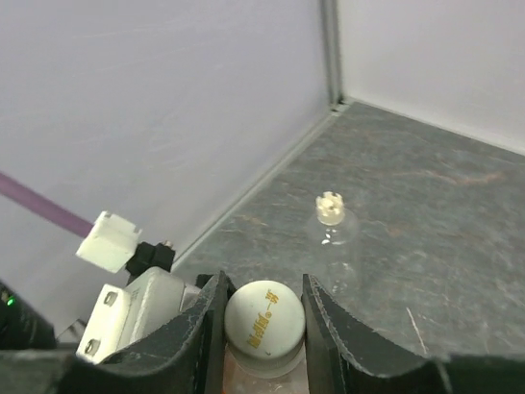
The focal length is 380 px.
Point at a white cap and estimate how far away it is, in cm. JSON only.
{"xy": [264, 312], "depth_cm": 11.7}
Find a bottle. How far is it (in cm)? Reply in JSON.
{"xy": [333, 230], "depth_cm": 46.9}
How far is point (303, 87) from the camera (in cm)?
81.0
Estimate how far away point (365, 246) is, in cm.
61.5
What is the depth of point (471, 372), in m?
0.033
